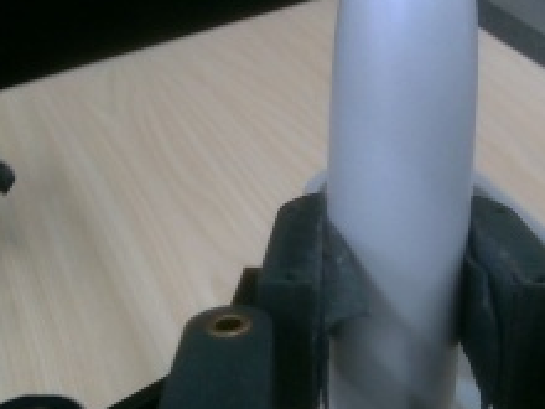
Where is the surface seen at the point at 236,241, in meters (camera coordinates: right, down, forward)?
(-0.022, 0.024, 0.353)

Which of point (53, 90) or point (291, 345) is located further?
point (53, 90)

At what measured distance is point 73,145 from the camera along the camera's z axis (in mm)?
430

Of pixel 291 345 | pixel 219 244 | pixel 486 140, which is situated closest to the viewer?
pixel 291 345

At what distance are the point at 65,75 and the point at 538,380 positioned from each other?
1.621ft

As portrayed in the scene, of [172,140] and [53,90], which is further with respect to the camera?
[53,90]

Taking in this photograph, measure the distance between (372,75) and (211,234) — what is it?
0.285 meters

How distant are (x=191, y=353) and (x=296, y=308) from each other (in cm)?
1.5

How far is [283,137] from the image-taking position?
0.415m

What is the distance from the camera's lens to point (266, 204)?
371mm

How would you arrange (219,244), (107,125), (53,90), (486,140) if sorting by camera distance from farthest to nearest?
(53,90) → (107,125) → (486,140) → (219,244)

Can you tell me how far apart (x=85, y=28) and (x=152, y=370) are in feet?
1.541

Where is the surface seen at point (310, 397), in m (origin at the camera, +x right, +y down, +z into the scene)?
(0.006, 0.027, 0.075)

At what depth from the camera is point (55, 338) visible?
320mm

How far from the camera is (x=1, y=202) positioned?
396 mm

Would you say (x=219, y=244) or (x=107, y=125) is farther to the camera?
(x=107, y=125)

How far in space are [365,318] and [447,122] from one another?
3.5 centimetres

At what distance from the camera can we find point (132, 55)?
50.8cm

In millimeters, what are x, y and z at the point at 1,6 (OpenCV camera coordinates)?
(-275, -203, 587)

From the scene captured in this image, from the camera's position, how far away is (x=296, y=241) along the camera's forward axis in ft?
0.282

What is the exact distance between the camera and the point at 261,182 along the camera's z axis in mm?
385

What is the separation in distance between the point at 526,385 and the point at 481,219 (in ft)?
0.096

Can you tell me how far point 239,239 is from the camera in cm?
35.4
